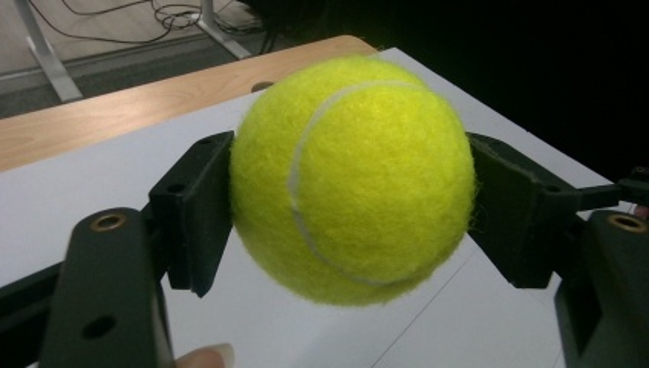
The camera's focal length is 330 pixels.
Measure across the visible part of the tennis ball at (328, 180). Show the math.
Physical size ≈ 6.8 cm
Opposite edges: (231, 180), (473, 180)
Size in the image = 473 - 231 = 242 px
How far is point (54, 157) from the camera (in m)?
0.29
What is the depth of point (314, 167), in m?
0.08
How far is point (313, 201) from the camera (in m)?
0.08
